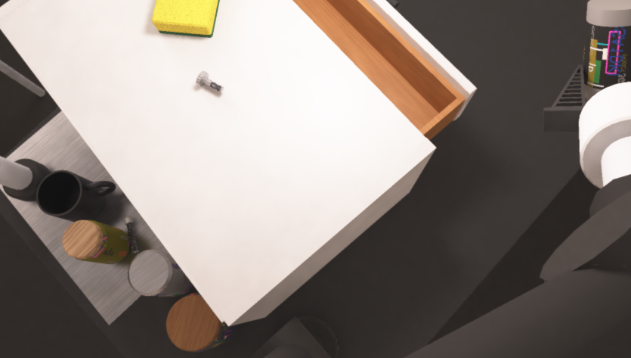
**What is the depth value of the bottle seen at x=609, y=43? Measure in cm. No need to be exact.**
45cm

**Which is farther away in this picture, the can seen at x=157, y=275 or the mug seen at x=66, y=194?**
the mug

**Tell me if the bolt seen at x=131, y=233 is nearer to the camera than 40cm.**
no

